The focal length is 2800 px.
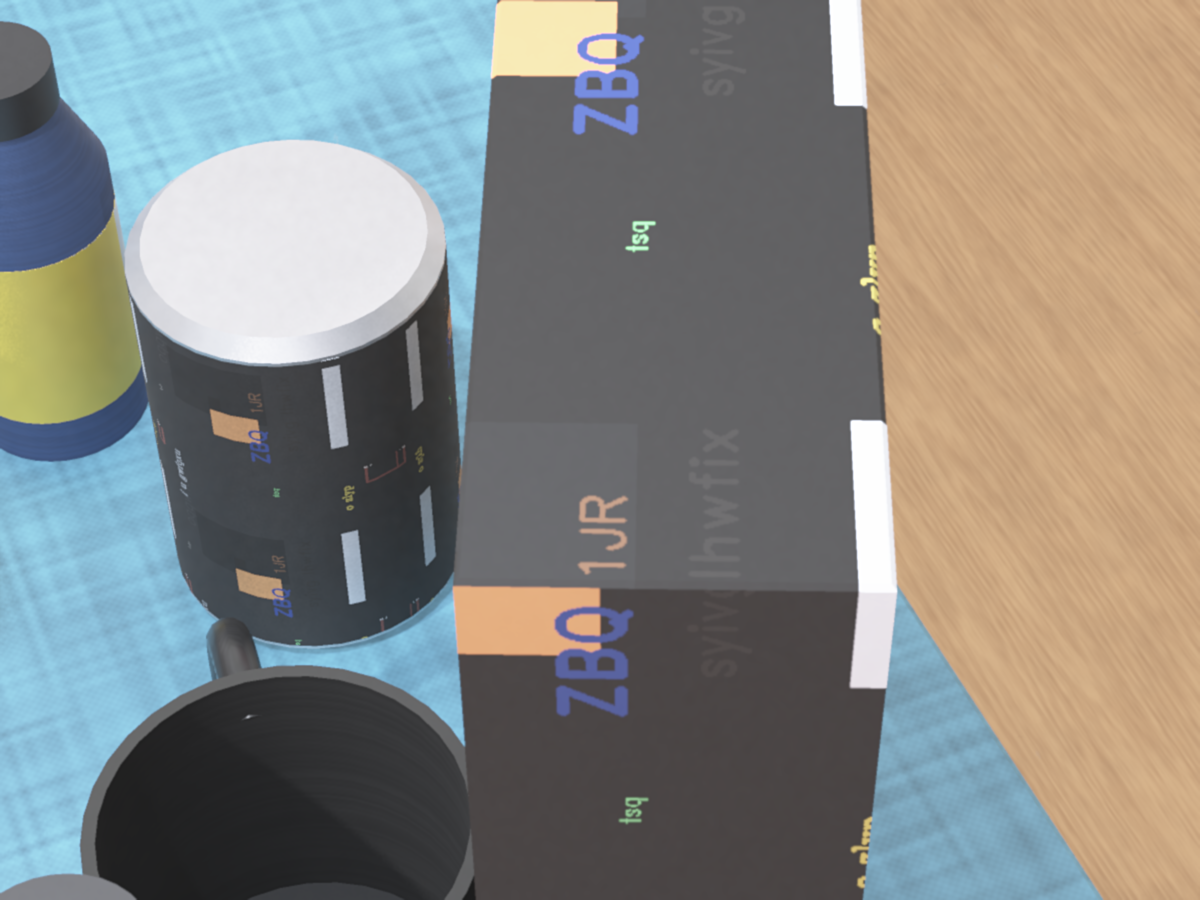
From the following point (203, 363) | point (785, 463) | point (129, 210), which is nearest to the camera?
point (785, 463)

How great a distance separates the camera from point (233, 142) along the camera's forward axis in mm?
830

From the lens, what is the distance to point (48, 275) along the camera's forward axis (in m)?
0.697

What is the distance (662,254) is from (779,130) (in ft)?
0.107

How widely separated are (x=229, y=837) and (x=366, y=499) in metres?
0.087

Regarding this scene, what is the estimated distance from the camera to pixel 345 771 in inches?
24.27

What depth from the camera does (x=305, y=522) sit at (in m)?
0.661

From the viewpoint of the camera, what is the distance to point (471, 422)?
0.387 meters

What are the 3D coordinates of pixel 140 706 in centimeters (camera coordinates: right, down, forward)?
(-11.3, 6.3, 69.0)

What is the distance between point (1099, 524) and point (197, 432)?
117.5cm

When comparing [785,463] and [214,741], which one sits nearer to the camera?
[785,463]

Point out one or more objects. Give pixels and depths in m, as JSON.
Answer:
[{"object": "mug", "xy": [283, 790], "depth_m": 0.622}]

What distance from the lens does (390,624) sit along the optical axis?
2.292 ft

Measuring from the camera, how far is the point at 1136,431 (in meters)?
1.802

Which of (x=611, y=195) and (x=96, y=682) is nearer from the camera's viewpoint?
(x=611, y=195)

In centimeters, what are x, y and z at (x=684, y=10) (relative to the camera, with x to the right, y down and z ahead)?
(1.3, -7.0, 44.7)

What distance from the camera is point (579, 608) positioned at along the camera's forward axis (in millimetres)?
371

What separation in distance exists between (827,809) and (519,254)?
0.092m
